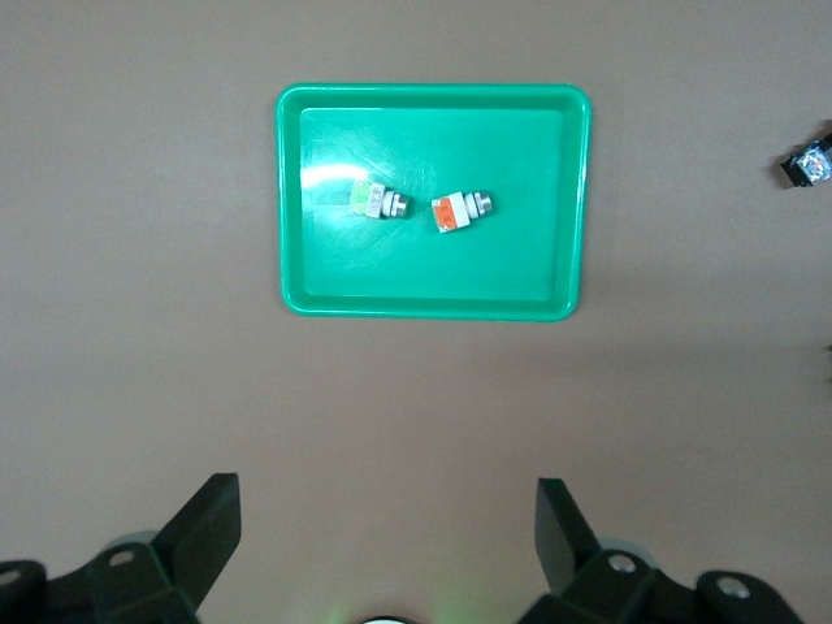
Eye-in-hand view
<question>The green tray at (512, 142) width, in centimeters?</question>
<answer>33.6 cm</answer>
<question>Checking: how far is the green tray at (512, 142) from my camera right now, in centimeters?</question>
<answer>56.0 cm</answer>
